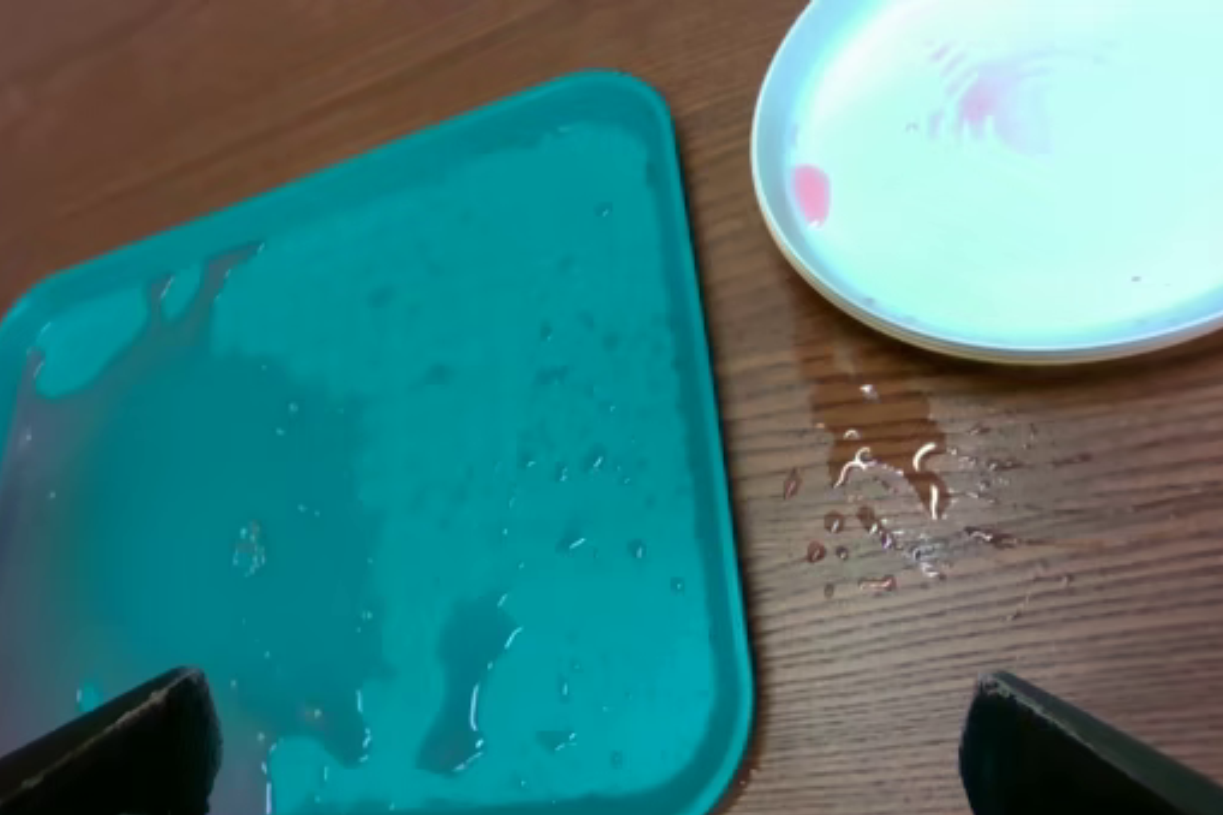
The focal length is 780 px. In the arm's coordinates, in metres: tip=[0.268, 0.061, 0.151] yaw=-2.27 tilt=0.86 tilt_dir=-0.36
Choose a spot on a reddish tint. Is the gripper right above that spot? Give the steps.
Reddish tint: at (810, 181)
Going straight down, the gripper lands at: (778, 727)
Offset right in the image ≈ 0.028 m
Offset up in the image ≈ 0.188 m
Image right, in the arm's axes = (cos(yaw), sin(yaw)) = (cos(-2.27), sin(-2.27)) = (-0.644, -0.765)
Image up, in the arm's axes = (-sin(yaw), cos(yaw)) = (0.765, -0.644)
Move = offset right * image right + offset up * image up = 0.028 * (-0.644, -0.765) + 0.188 * (0.765, -0.644) = (0.126, -0.142) m
Goal = tip + move = (0.268, 0.061) + (0.126, -0.142) = (0.394, -0.081) m
Distance to move = sqrt(0.126^2 + (-0.142)^2) = 0.190 m
Lined up (within 0.02 m)? 0.190 >= 0.02, so no
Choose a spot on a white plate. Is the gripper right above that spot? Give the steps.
White plate: at (1060, 169)
Going straight down, the gripper lands at: (778, 727)
Offset right in the image ≈ 0.106 m
Offset up in the image ≈ 0.170 m
Image right, in the arm's axes = (cos(yaw), sin(yaw)) = (cos(-2.27), sin(-2.27)) = (-0.644, -0.765)
Image up, in the arm's axes = (-sin(yaw), cos(yaw)) = (0.765, -0.644)
Move = offset right * image right + offset up * image up = 0.106 * (-0.644, -0.765) + 0.170 * (0.765, -0.644) = (0.062, -0.191) m
Goal = tip + move = (0.268, 0.061) + (0.062, -0.191) = (0.330, -0.130) m
Distance to move = sqrt(0.062^2 + (-0.191)^2) = 0.201 m
Lined up (within 0.02 m)? 0.201 >= 0.02, so no
